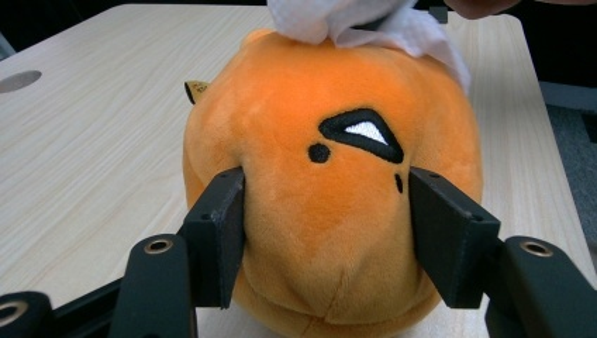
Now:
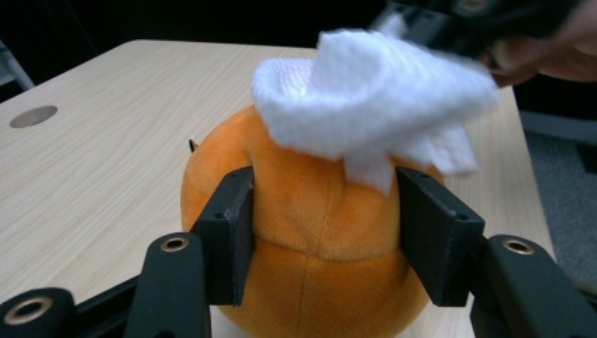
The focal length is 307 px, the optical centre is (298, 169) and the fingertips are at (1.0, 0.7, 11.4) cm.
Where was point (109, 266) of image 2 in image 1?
[97, 226]
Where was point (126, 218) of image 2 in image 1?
[115, 178]
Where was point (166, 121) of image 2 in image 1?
[157, 82]
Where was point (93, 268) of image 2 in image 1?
[81, 227]
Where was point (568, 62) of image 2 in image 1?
out of view
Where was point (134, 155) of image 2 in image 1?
[124, 116]
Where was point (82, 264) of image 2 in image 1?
[69, 223]
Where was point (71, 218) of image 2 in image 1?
[57, 180]
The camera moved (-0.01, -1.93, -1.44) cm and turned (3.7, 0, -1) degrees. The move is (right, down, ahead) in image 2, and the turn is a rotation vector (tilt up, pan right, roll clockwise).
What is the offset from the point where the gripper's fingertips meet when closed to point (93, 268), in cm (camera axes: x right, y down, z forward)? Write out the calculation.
In image 1: (81, 227)
Lens distortion: small
Without the rotation = (81, 227) rotated by (-3.7, 0, 1) degrees = (77, 244)
Disparity in y = 244 - 268 = -24 px
Pixels from centre = 244 - 169 = 75 px
Depth = (focal length * move down - pixels from centre * move ahead) / disparity = (307 * (-1.93) - 75 * (-1.44)) / (-24) = (-592.51 - (-108)) / (-24) = -484.51 / (-24) = 20.2 cm
Right of the camera = (x - centre x) * depth / focal length = (93 - 298) * 20.2 / 307 = -13.5 cm
Down from the camera = (y - centre y) * depth / focal length = (268 - 169) * 20.2 / 307 = 6.5 cm
Offset = (right, down, depth) - fingertips = (-13.5, 6.5, 20.2) - (1.0, 0.7, 11.4) = (-14.5, 5.8, 8.8) cm
Would closing now pinch that exact spot? no
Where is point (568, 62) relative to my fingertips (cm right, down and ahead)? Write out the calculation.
In image 1: out of view, so can't triangulate
Depth by eye: about 16.0 cm
Right of the camera = (x - centre x) * depth / focal length = (568 - 298) * 16.0 / 307 = 14.1 cm
Down from the camera = (y - centre y) * depth / focal length = (62 - 169) * 16.0 / 307 = -5.6 cm
Offset = (right, down, depth) - fingertips = (14.1, -5.6, 16.0) - (1.0, 0.7, 11.4) = (13.1, -6.3, 4.6) cm
Would closing now pinch that exact spot? no
